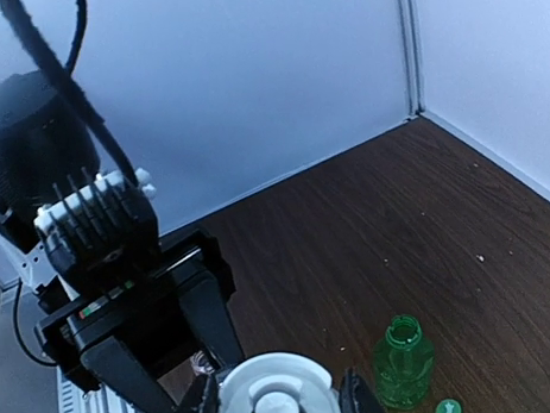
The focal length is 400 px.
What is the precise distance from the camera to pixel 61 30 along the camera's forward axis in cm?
51.9

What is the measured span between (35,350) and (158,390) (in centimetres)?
59.3

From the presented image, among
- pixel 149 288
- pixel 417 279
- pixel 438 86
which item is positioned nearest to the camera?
pixel 149 288

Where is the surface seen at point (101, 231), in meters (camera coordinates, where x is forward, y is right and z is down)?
(0.109, -0.050, 0.008)

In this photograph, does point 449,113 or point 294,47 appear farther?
point 449,113

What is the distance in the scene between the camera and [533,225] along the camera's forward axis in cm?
53.9

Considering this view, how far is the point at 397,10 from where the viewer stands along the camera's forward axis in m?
0.728

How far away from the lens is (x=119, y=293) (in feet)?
0.559

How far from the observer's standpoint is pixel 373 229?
62.7cm

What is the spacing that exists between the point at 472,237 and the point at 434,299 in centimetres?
12.6

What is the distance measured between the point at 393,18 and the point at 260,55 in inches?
11.77

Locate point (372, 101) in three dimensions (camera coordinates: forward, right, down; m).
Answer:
(0.829, 0.210, -0.223)

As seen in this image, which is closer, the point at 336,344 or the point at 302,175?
the point at 336,344

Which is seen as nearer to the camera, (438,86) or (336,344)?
(336,344)

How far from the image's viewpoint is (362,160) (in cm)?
76.0

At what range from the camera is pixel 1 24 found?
0.471 meters

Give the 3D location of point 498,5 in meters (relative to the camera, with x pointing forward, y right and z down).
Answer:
(0.515, 0.356, -0.312)

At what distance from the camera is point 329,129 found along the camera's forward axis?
0.822 metres

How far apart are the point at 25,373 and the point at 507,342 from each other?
72.6cm

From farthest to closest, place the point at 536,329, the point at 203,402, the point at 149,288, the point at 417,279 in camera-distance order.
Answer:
the point at 417,279, the point at 536,329, the point at 149,288, the point at 203,402

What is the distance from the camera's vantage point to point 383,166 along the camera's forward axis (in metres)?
0.731

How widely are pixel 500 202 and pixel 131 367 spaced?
2.027 feet

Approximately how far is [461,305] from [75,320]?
0.475 metres
